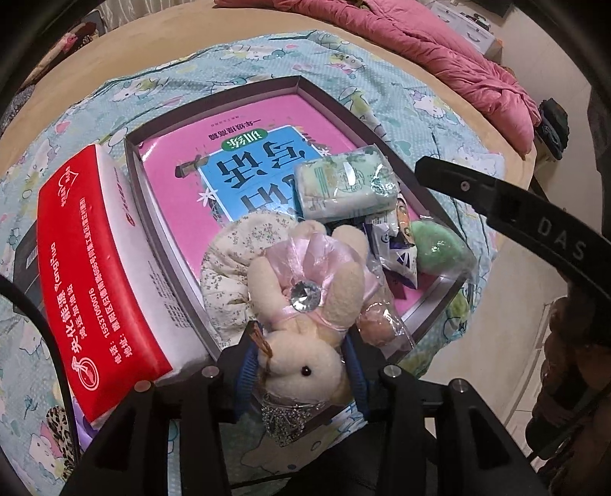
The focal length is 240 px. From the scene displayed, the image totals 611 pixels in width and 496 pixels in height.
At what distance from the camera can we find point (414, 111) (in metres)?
0.284

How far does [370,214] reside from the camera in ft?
0.588

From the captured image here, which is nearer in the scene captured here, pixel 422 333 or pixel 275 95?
pixel 422 333

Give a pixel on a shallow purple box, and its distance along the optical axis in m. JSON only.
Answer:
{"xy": [328, 99], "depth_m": 0.225}

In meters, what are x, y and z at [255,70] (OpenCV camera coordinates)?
(-0.076, -0.313, 0.270)

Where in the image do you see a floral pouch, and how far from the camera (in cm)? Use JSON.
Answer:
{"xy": [229, 259], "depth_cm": 14.9}

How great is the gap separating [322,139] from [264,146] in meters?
0.066

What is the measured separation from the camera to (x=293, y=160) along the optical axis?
8.38 inches

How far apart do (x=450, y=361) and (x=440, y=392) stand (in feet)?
2.877

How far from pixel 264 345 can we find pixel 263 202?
133mm

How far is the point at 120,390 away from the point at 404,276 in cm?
19.0

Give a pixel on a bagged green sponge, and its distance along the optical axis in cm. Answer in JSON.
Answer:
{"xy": [439, 248], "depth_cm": 16.5}

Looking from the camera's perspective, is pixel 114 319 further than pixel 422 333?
No

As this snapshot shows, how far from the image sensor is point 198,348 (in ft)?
0.371

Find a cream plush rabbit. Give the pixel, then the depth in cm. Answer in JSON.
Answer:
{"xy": [305, 289], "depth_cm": 10.8}

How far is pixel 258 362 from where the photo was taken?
93 millimetres

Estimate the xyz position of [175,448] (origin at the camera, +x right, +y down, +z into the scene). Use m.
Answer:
(-0.100, 0.143, 0.121)

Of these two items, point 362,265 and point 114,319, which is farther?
point 362,265

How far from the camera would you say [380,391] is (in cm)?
6.8

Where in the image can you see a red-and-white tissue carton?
[95,259]

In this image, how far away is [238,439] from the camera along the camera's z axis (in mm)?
136

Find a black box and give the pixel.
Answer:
(22, 259)

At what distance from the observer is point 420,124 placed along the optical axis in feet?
0.900
